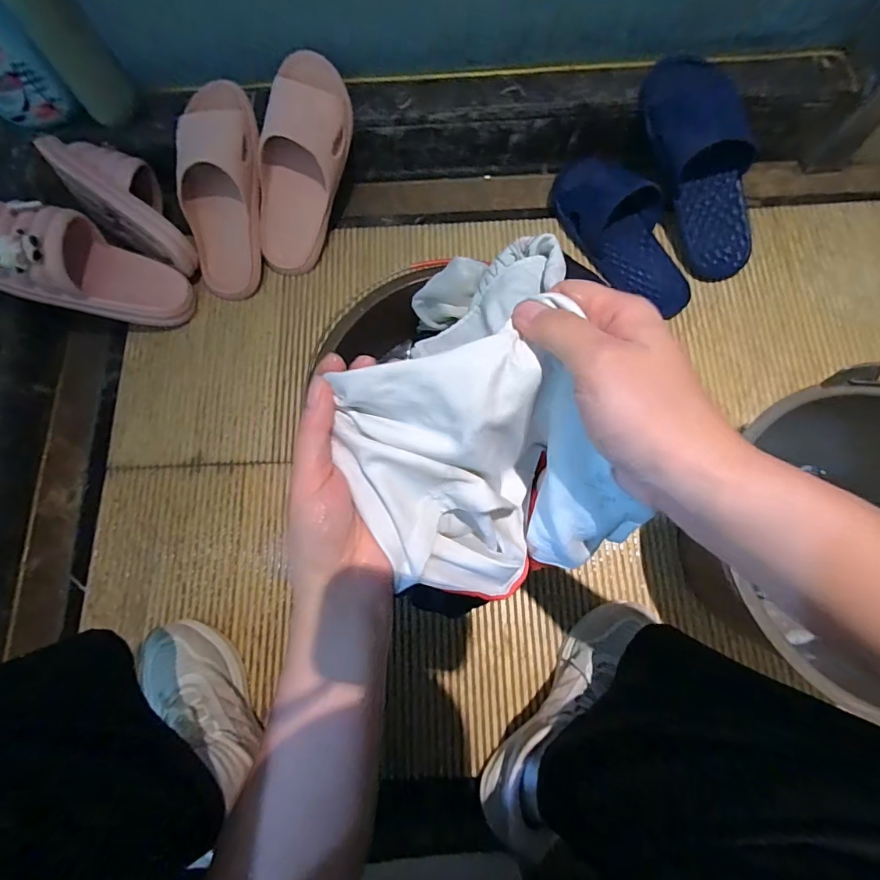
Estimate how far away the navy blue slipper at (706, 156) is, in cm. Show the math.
Edges: (677, 57), (734, 275)
Actual size parallel to the image plane ≈ 28.7 cm
Size in the image = √((734 - 677)² + (275 - 57)²) = 225 px
Focal length ≈ 470 px
Depth = focal length · actual size / size in the image = 470 · 28.7 / 225 = 60.0 cm
